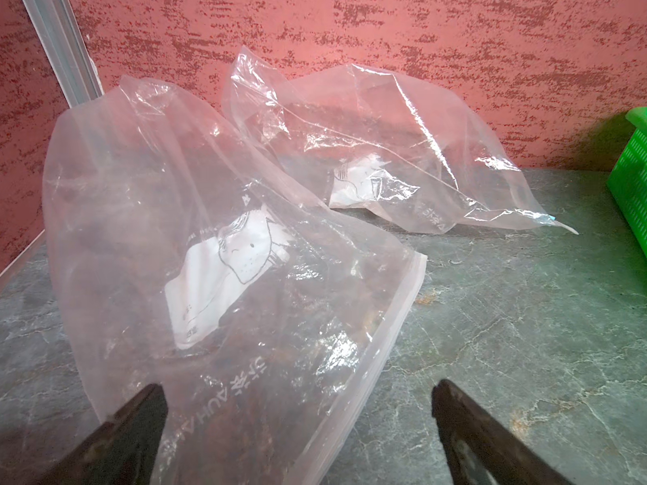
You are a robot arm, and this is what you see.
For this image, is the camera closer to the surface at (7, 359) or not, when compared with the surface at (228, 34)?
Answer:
yep
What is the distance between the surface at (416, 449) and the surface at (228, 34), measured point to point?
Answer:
About 17.2 inches, straight-line.
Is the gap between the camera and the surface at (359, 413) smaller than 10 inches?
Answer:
yep
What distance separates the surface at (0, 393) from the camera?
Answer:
Looks like 6.1 inches.
